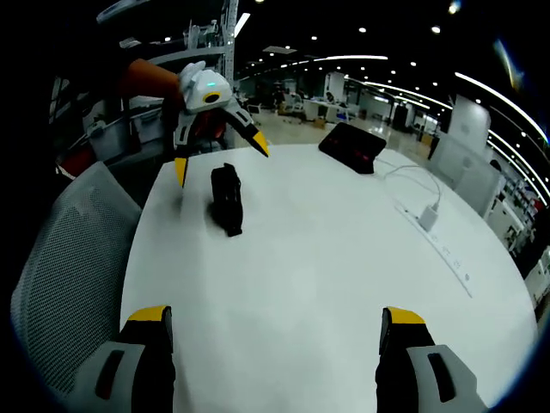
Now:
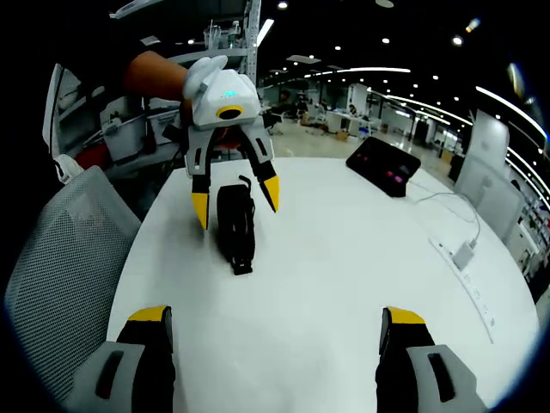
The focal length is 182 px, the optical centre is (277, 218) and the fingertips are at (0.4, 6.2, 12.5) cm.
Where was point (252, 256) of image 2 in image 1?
[241, 221]
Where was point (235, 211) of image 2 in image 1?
[227, 186]
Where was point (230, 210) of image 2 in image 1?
[222, 185]
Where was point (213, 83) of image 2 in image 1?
[199, 79]
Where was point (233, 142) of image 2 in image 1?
[216, 130]
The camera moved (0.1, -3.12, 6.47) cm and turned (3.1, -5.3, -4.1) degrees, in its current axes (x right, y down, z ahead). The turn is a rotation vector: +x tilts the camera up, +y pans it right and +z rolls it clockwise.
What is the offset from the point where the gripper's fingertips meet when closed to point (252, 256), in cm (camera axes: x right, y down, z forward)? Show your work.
In image 1: (241, 221)
Lens distortion: small
With the camera's turn undone = (241, 221) rotated by (-3.1, 5.3, 4.1) degrees = (258, 229)
Parallax in y = 229 - 256 = -27 px
Pixels from centre = 229 - 218 = 11 px
Depth = (focal length · move down - pixels from centre · move ahead) / parallax = (182 · (-3.12) - 11 · 6.47) / (-27) = (-567.84 - 71.17) / (-27) = -639.01 / (-27) = 23.7 cm
Right of the camera = (x - centre x) · depth / focal length = (252 - 277) · 23.7 / 182 = -3.3 cm
Down from the camera = (y - centre y) · depth / focal length = (256 - 218) · 23.7 / 182 = 4.9 cm
Offset = (right, down, depth) - fingertips = (-3.3, 4.9, 23.7) - (0.4, 6.2, 12.5) = (-3.7, -1.3, 11.2) cm
If I closed now, would that point be between the fingertips? no
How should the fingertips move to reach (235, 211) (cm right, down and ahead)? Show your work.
In image 1: (227, 186)
Lens distortion: too large to triangulate
Depth ≈ 22.1 cm
Right of the camera = (x - centre x) · depth / focal length = (235 - 277) · 22.1 / 182 = -5.1 cm
Down from the camera = (y - centre y) · depth / focal length = (211 - 218) · 22.1 / 182 = -0.9 cm
Offset = (right, down, depth) - fingertips = (-5.1, -0.9, 22.1) - (0.4, 6.2, 12.5) = (-5.5, -7.1, 9.6) cm
If I closed now, would that point be between the fingertips? no
